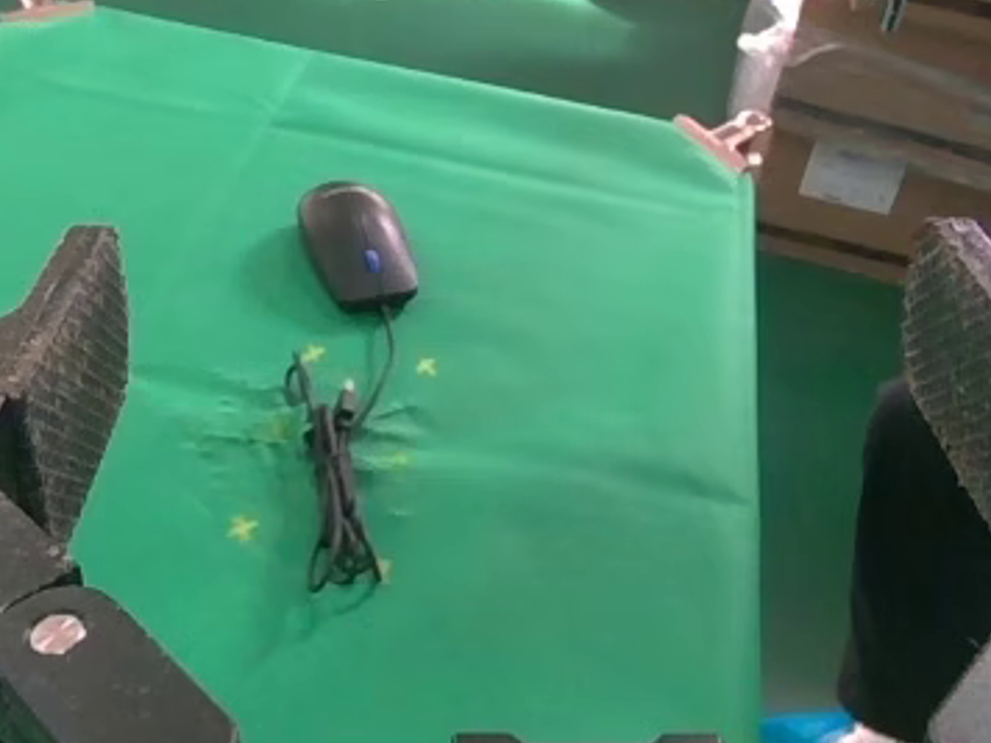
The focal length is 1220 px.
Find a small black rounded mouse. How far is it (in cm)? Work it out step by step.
Location: (357, 246)
Edges: (312, 267), (402, 230)
Apparent size = sqrt((402 - 312)**2 + (267 - 230)**2) = 97 px
Physical size ~ 5.8 cm
Distance = focal length * physical size / apparent size = 1220 * 5.8 / 97 = 72.9 cm
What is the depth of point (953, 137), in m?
1.856
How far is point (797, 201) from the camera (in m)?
2.003
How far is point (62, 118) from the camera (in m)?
0.836
